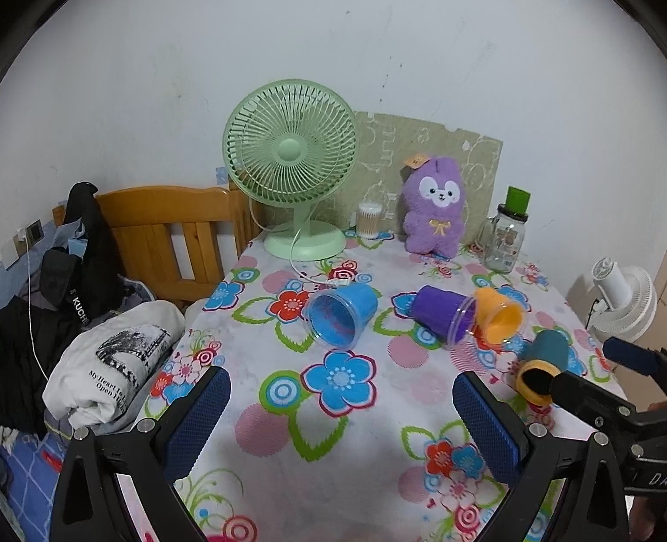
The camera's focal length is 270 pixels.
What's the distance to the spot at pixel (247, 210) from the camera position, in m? In this image, the depth of the spot at pixel (247, 210) is roughly 0.606 metres.
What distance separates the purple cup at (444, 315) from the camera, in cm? Measured from the camera, the purple cup at (444, 315) is 31.1 centimetres away.
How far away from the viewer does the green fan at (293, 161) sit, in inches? The depth of the green fan at (293, 161) is 14.8 inches.
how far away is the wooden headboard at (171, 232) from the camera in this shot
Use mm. Along the camera's viewing axis, the wooden headboard at (171, 232) is 679 millimetres out.
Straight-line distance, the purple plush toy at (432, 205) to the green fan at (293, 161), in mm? In the real scene, the purple plush toy at (432, 205) and the green fan at (293, 161) are separated by 295 millimetres, point to point.
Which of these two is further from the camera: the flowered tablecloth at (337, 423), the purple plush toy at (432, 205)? Between the flowered tablecloth at (337, 423) and the purple plush toy at (432, 205), the more distant from the lens is the purple plush toy.
